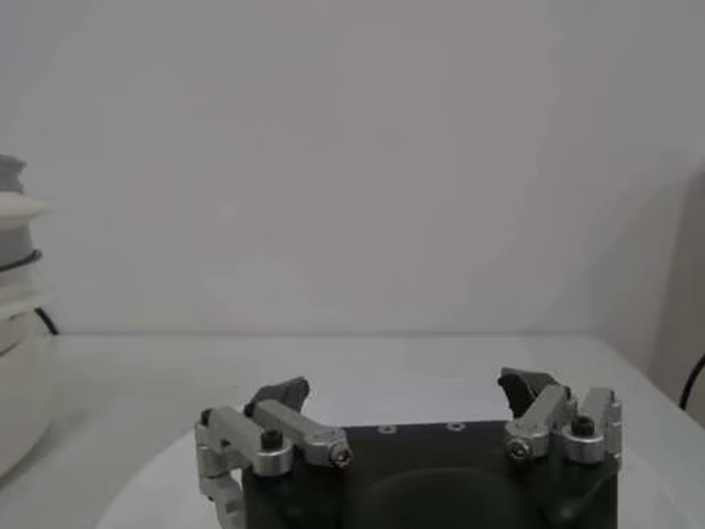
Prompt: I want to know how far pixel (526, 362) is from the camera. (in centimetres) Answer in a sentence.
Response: The distance between the lens and pixel (526, 362) is 50.7 cm.

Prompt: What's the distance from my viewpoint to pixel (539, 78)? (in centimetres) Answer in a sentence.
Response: The camera is separated from pixel (539, 78) by 52.0 cm.

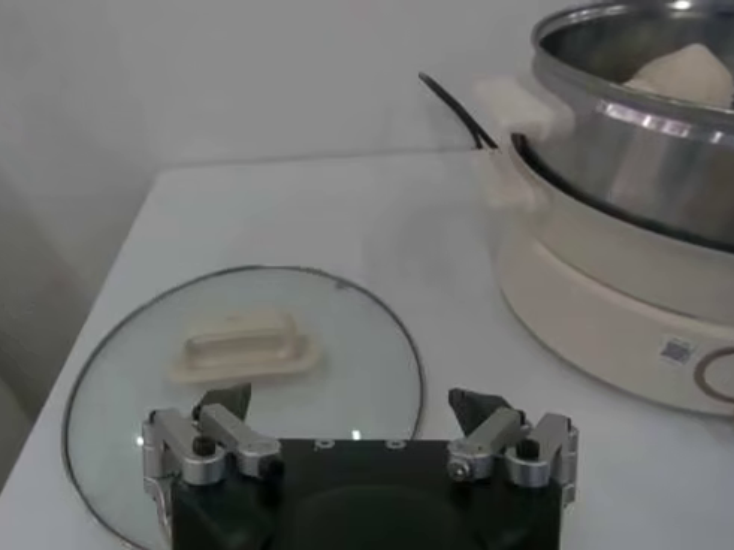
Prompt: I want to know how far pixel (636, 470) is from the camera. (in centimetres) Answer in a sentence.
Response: The distance between the lens and pixel (636, 470) is 35.2 cm.

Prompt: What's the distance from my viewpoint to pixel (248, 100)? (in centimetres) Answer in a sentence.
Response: The camera is separated from pixel (248, 100) by 62.5 cm.

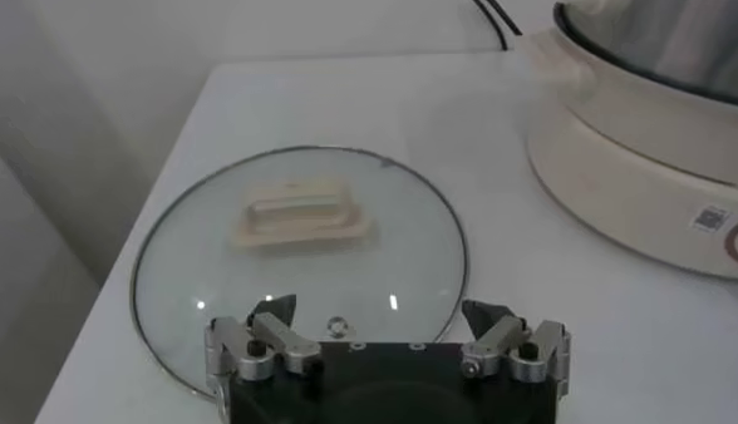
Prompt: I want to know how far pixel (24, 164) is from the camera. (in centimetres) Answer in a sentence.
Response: The distance between the lens and pixel (24, 164) is 71.1 cm.

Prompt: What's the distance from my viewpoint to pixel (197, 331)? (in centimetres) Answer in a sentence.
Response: The camera is separated from pixel (197, 331) by 30.1 cm.

